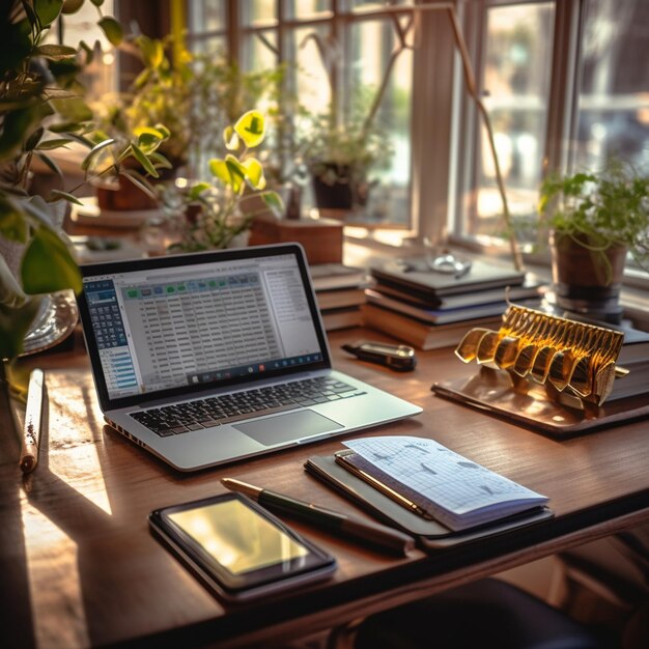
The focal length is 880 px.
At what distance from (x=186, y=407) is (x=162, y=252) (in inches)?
28.7

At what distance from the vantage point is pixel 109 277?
4.12 feet

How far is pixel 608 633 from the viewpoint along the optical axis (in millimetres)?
1686

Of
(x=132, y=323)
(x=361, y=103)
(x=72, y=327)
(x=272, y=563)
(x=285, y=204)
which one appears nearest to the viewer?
(x=272, y=563)

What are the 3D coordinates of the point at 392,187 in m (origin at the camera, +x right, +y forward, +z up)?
(0.19, 2.48, 0.39)

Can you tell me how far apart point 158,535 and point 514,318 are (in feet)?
2.32

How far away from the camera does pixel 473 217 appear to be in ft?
7.47

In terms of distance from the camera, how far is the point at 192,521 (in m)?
0.90

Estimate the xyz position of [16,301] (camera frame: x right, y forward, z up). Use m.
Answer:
(-0.34, 0.98, 0.03)

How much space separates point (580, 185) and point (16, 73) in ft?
3.23

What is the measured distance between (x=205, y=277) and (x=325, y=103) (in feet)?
4.93

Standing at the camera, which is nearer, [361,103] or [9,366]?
[9,366]

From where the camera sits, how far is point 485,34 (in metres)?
2.14

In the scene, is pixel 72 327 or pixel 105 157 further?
pixel 105 157

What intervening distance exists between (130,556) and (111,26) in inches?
34.4

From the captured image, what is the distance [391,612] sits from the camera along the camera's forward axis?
1224 millimetres

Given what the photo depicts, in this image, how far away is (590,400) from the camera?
1238 mm

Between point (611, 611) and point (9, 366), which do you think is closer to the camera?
point (9, 366)

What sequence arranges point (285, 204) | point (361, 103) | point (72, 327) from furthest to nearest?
point (361, 103) > point (285, 204) > point (72, 327)

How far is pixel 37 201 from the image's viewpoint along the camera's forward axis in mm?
1028

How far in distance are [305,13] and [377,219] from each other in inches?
29.1

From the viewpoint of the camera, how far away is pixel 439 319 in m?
1.57

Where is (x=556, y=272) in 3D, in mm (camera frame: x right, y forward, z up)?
(430, 1640, 97)
